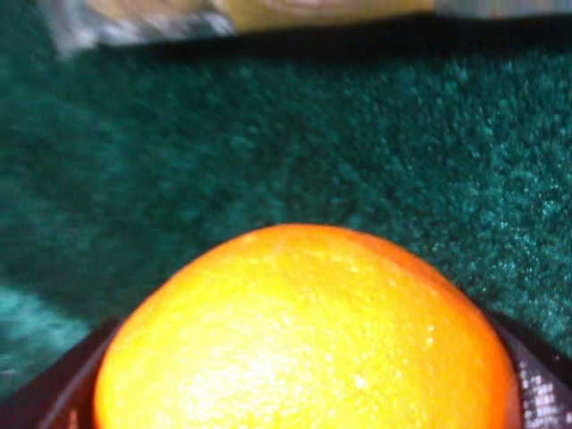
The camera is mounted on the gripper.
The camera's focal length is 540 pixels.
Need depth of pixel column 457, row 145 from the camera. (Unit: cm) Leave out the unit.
13.3
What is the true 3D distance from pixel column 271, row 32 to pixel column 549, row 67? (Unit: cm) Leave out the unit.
6.6
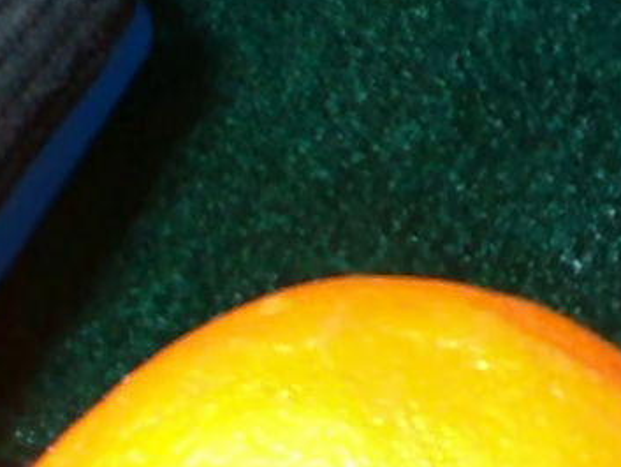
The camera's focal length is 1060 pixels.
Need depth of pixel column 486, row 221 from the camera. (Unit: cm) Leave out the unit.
13.7
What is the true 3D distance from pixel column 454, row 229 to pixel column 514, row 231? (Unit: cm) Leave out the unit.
0.8
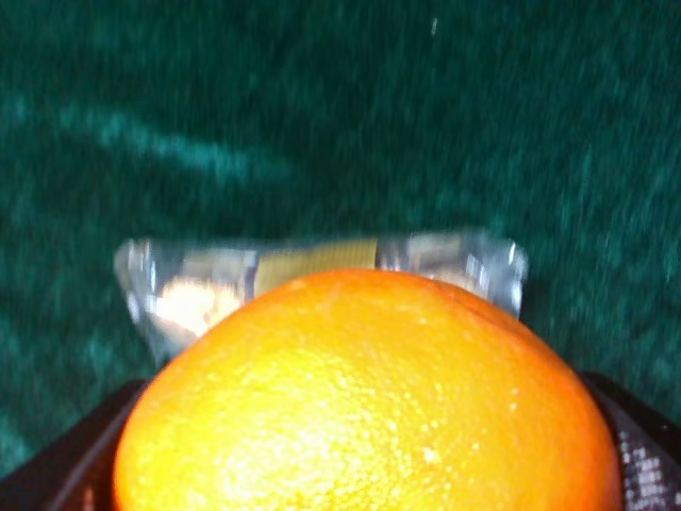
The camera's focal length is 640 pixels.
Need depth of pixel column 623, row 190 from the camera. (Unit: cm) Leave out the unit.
22.0
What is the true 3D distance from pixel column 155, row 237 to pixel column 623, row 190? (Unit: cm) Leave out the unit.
16.8
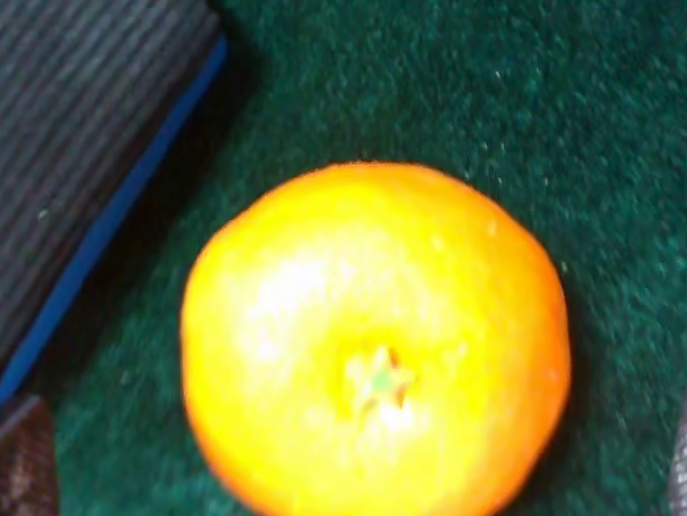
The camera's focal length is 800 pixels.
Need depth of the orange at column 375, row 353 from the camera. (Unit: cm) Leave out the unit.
13.3
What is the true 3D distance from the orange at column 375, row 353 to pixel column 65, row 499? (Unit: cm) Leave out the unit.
5.2
